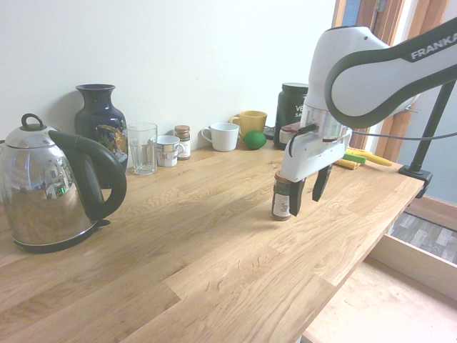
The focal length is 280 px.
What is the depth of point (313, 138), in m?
0.497
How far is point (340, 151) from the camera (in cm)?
59.6
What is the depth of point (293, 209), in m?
0.590
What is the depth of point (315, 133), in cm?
51.5
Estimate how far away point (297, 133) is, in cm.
47.9
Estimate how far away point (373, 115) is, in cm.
35.9
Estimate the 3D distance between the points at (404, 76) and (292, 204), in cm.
32.3
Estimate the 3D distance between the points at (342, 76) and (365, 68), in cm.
2.8
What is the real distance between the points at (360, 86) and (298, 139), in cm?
15.2
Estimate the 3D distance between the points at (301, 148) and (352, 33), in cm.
19.2
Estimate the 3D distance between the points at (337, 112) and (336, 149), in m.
0.214
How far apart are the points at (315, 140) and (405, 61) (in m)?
0.200
